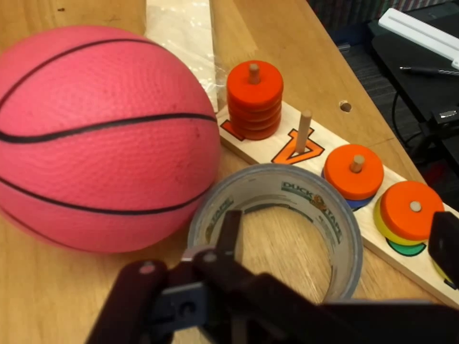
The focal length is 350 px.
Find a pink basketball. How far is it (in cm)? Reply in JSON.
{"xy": [92, 130], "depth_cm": 13.4}
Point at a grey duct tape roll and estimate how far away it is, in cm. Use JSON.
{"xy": [267, 185], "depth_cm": 21.2}
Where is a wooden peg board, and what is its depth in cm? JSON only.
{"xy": [271, 149], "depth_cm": 24.7}
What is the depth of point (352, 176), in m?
0.215
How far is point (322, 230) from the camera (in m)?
0.228
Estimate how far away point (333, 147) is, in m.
0.248
